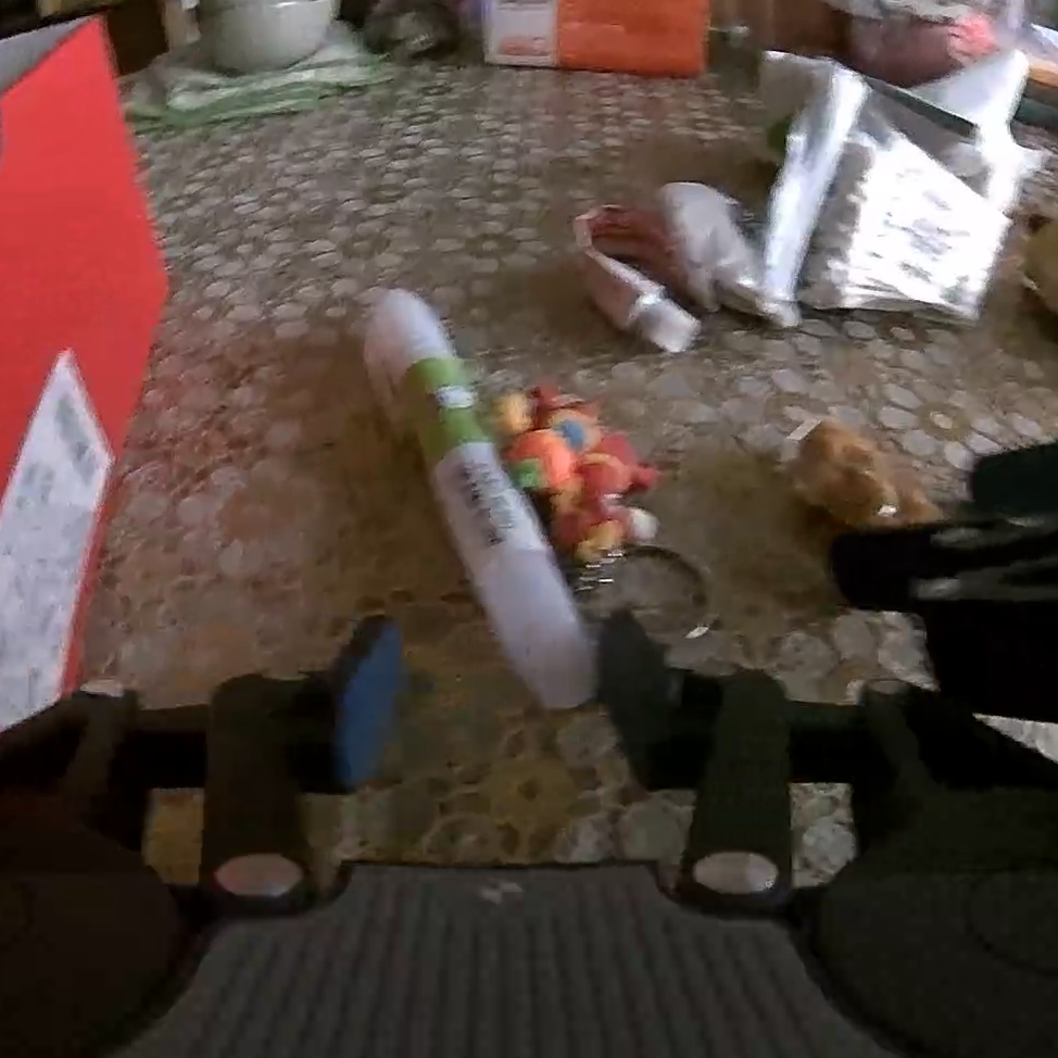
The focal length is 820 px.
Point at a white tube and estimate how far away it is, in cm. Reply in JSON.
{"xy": [412, 367], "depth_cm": 21.7}
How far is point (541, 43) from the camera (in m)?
0.440
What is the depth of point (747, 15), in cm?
44.1
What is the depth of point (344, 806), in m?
0.145
